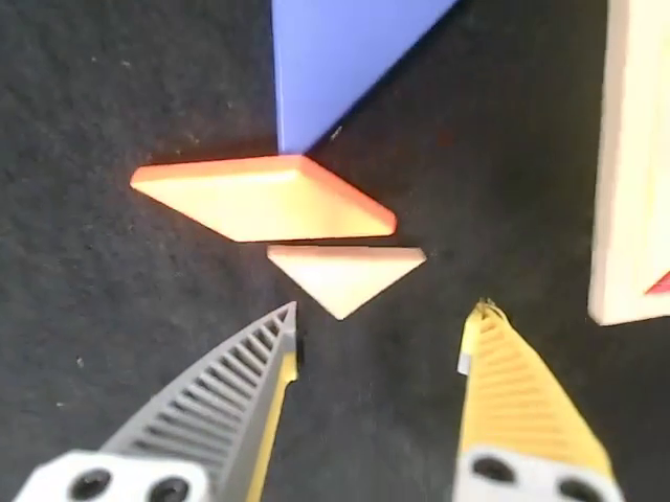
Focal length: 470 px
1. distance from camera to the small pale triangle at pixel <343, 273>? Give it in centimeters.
approx. 15.5 cm
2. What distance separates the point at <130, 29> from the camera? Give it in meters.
approx. 0.126 m
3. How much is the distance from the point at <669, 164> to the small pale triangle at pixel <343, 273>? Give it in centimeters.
approx. 10.0 cm
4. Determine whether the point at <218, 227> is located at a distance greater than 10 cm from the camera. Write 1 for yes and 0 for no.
1
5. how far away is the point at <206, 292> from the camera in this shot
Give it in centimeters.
approx. 16.1 cm
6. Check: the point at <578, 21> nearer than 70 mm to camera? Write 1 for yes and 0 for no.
0
